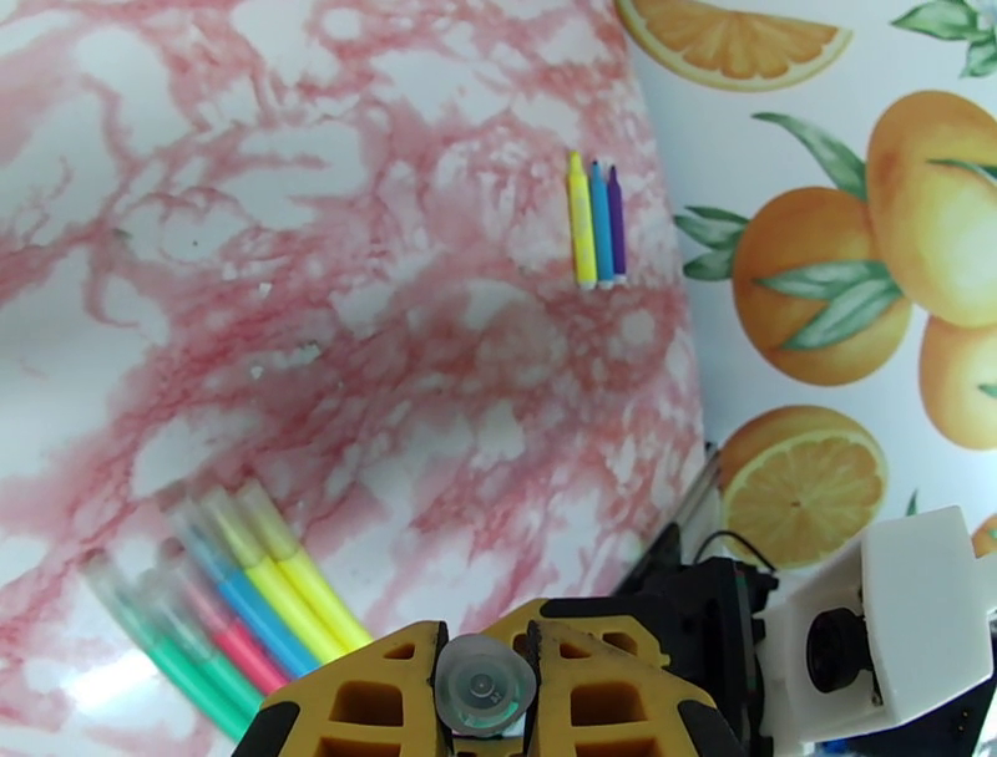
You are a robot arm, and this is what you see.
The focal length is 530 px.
> What is the remaining forward travel for the fingers to reach the yellow pen @ column 583, row 238 (inches)?
14.4
> What is the remaining forward travel for the fingers to reach the translucent tube-shaped cap @ column 261, row 511 (inches)?
3.9
> Camera view: the yellow pen @ column 583, row 238 left or right of the gripper?
right
